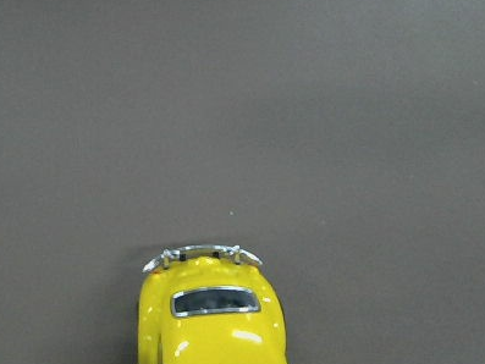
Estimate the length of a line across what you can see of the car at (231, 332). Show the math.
Real size ≈ 4.5 cm
Endpoints: (138, 332), (285, 332)
Size in pixels = 285 - 138 = 147 px
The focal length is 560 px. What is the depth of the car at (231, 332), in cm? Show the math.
Distance from the camera = focal length * real size / size in pixels = 560 * 4.5 / 147 = 17.1 cm
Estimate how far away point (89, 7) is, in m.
0.27
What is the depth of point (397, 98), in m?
0.25
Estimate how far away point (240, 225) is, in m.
0.21
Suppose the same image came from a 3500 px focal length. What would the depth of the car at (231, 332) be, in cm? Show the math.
Distance from the camera = focal length * real size / size in pixels = 3500 * 4.5 / 147 = 107.1 cm
